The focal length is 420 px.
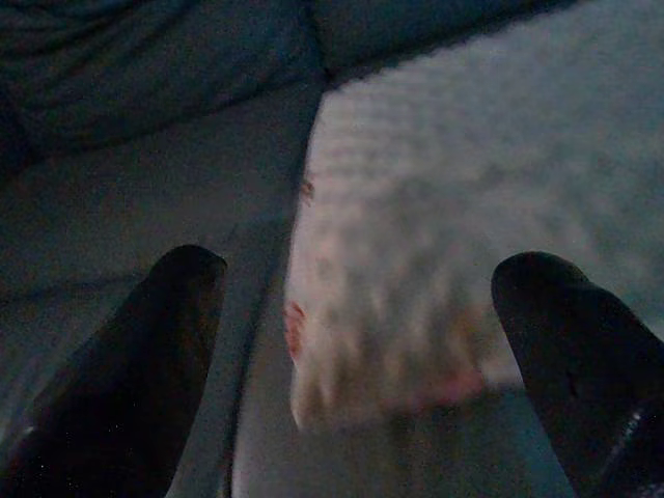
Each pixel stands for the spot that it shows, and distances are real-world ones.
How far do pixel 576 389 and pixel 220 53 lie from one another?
0.585 m

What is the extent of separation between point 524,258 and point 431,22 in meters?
0.467

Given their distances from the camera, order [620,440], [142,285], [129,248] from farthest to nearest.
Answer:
1. [129,248]
2. [142,285]
3. [620,440]

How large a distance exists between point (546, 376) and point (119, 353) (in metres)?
0.074

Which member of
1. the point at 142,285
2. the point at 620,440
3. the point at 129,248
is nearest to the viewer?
the point at 620,440

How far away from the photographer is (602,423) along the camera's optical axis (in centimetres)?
6.2

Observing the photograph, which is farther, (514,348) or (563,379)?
(514,348)

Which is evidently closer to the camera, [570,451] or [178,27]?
[570,451]

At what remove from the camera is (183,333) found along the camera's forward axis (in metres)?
0.075

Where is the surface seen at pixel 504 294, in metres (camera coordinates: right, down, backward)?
(0.040, 0.011, -0.100)

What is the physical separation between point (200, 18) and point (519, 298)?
578mm

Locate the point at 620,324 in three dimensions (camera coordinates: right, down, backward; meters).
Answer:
(0.047, 0.013, -0.069)

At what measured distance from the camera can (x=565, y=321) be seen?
2.96 inches

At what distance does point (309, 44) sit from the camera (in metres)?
0.539

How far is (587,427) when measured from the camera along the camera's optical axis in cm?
6.6

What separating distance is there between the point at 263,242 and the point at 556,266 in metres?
0.287

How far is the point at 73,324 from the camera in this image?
37.7 centimetres

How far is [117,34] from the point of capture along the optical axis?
1.810 ft

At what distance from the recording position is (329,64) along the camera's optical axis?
55.3cm

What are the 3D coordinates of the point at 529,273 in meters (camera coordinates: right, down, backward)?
(0.043, 0.006, -0.093)

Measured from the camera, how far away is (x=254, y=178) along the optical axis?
0.439 m

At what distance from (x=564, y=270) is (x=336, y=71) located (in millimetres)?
530

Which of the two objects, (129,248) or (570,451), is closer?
(570,451)
